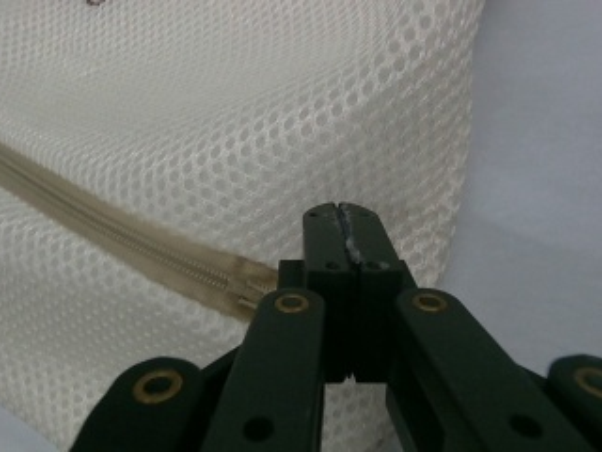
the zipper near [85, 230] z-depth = 13 cm
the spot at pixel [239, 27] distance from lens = 15 cm
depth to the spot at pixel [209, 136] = 12 cm
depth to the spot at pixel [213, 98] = 13 cm
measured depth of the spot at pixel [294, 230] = 11 cm
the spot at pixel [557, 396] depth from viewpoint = 5 cm
